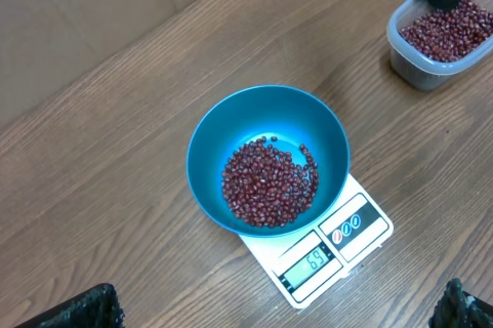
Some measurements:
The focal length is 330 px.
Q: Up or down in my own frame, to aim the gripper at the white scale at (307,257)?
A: down
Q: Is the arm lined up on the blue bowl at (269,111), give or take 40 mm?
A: yes
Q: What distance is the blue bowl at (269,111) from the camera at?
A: about 395 mm
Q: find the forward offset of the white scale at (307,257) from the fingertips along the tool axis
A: about 239 mm
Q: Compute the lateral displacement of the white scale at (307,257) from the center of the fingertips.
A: right: 29 mm
